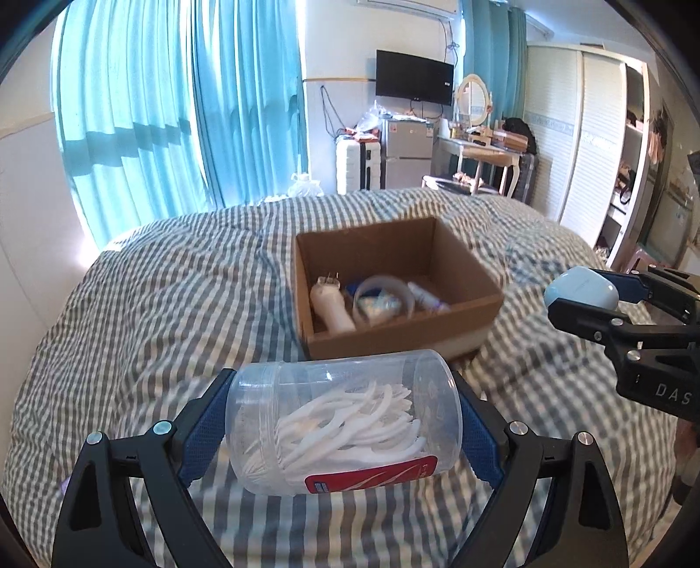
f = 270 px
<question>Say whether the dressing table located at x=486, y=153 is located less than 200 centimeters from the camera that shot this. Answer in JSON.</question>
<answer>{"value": true}</answer>
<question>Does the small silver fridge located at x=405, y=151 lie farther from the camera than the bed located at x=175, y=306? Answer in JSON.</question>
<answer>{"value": true}</answer>
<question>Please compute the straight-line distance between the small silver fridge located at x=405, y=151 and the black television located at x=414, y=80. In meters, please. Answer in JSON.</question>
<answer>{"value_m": 0.730}</answer>
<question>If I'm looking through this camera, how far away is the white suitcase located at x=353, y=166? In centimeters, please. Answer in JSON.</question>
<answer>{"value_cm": 176.6}</answer>
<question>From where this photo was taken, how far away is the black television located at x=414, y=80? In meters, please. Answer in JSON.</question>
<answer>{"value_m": 1.617}</answer>
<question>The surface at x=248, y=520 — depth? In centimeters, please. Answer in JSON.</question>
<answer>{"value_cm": 13.2}</answer>
